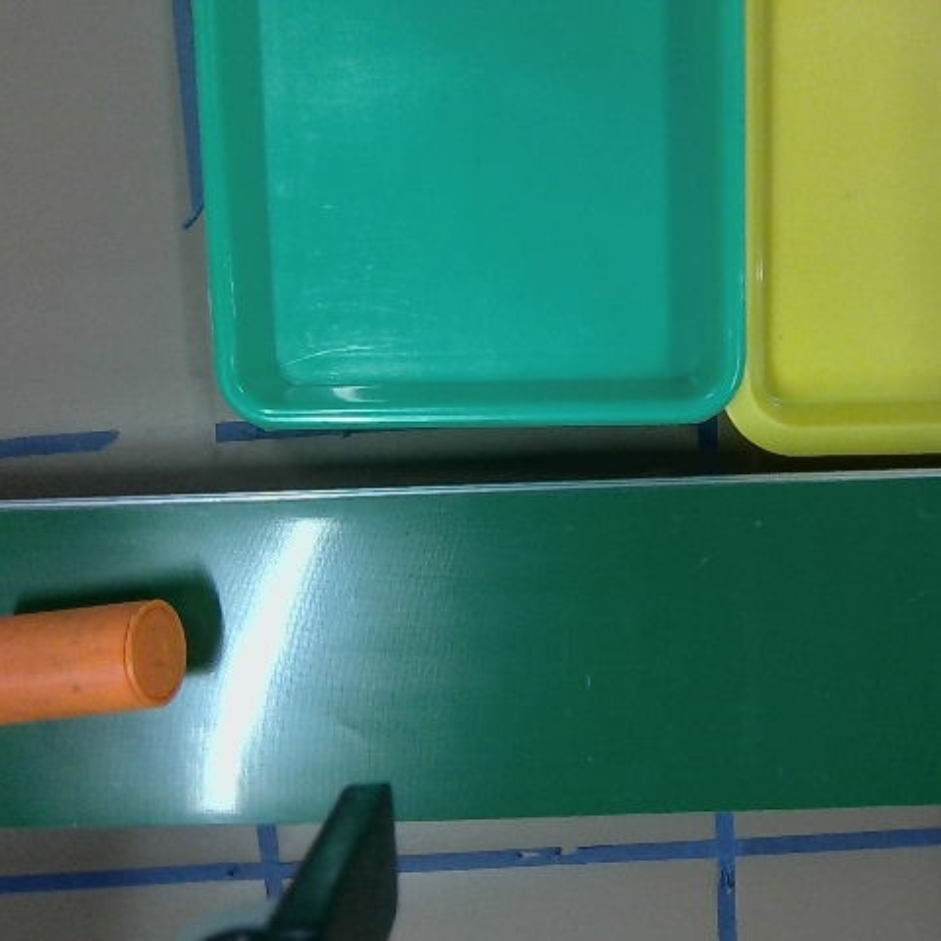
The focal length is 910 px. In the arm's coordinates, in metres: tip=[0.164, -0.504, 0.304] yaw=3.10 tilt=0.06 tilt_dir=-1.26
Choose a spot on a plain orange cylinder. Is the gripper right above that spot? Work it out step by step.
Plain orange cylinder: at (112, 657)
Spot straight below the gripper: (639, 573)
Offset right in the image ≈ -0.218 m
Offset up in the image ≈ -0.026 m
Image right, in the arm's axes = (cos(yaw), sin(yaw)) = (cos(3.10), sin(3.10)) = (-0.999, 0.042)
Image up, in the arm's axes = (-sin(yaw), cos(yaw)) = (-0.042, -0.999)
Move = offset right · image right + offset up · image up = -0.218 · (-0.999, 0.042) + (-0.026) · (-0.042, -0.999) = (0.219, 0.017) m
Target = tip + move = (0.164, -0.504) + (0.219, 0.017) = (0.383, -0.487) m
Distance to move = √(0.219² + 0.017²) = 0.220 m
Lined up (within 0.02 m)? 0.220 ≥ 0.02, so no
